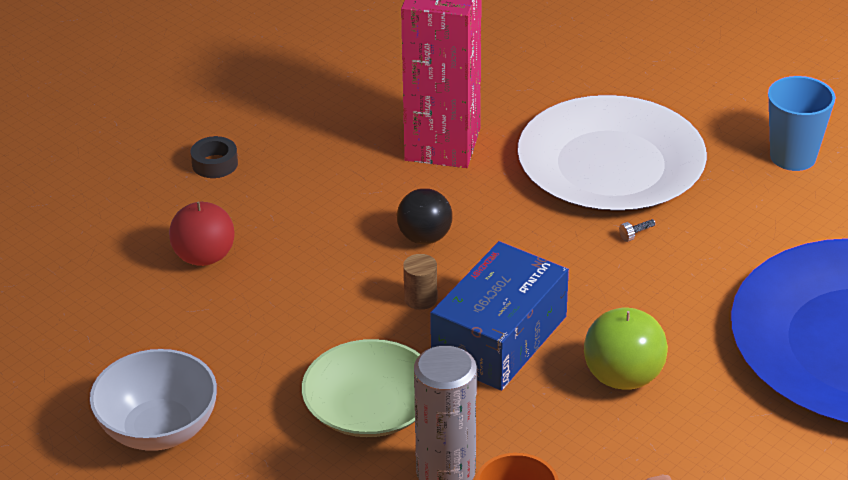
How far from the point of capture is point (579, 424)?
1.77 meters

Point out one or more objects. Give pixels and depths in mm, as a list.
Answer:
- cylinder (420, 281): 1872 mm

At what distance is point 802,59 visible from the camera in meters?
2.21

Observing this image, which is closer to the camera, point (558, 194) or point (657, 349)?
point (657, 349)

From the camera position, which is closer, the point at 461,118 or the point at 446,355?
the point at 446,355

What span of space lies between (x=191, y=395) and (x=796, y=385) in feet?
1.83

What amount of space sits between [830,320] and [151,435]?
65.9 cm

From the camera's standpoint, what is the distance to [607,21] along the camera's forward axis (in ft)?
7.47

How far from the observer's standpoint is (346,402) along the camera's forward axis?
179.3cm

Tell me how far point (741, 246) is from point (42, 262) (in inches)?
27.80

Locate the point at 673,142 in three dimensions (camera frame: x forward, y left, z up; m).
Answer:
(2.080, -0.267, 0.104)

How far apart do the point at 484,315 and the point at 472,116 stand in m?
0.33

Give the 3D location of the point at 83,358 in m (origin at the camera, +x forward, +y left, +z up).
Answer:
(1.849, 0.324, -0.113)

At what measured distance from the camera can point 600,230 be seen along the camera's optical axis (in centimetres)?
198.5

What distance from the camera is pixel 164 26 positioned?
228.2 centimetres

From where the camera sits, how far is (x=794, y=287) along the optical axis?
1.90m

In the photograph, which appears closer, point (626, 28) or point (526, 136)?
point (526, 136)

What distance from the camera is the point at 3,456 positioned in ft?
5.75
